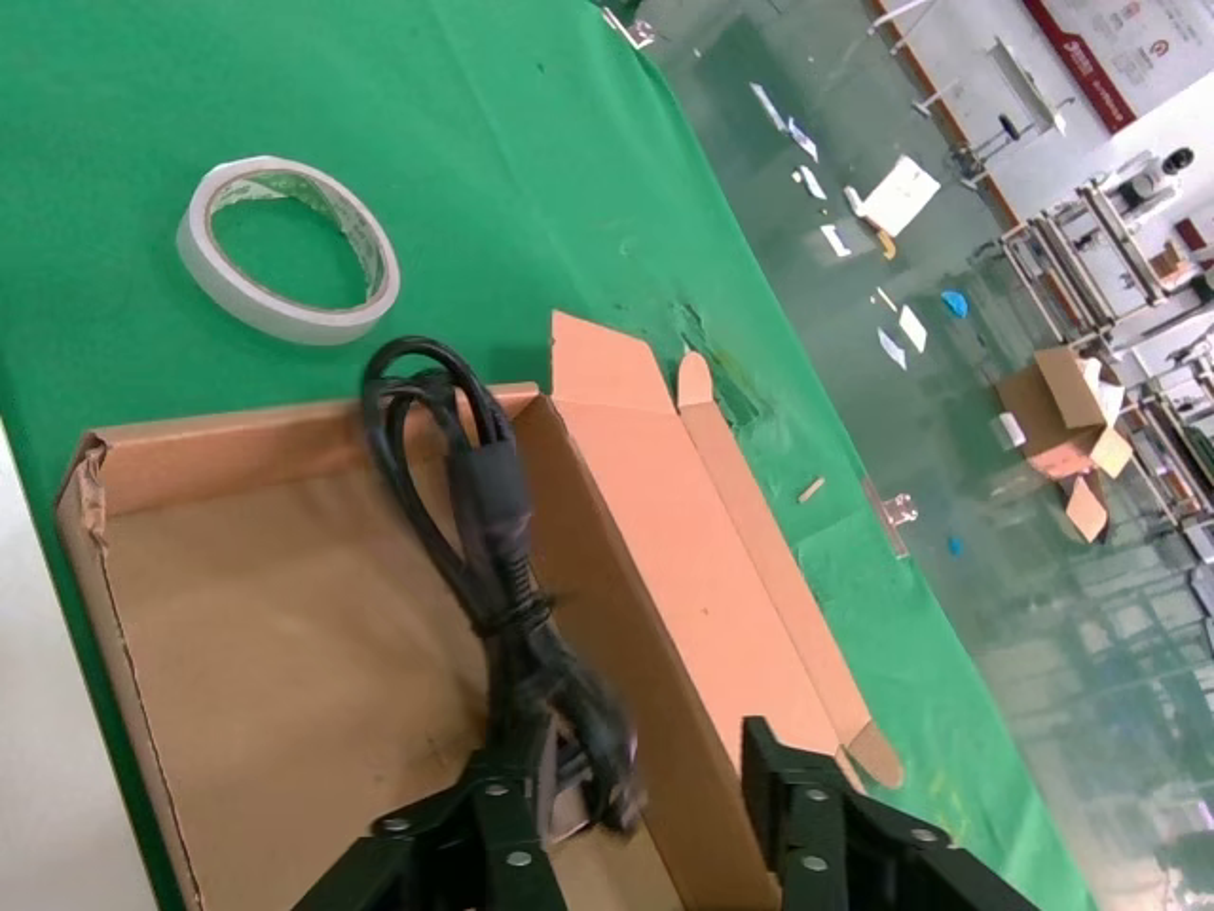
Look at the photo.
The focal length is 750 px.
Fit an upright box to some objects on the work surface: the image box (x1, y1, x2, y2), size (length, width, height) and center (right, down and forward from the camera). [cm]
- white tape roll: [176, 156, 400, 345], [9.1, 8.7, 1.7], [-13.6, -8.9, 32.5] cm

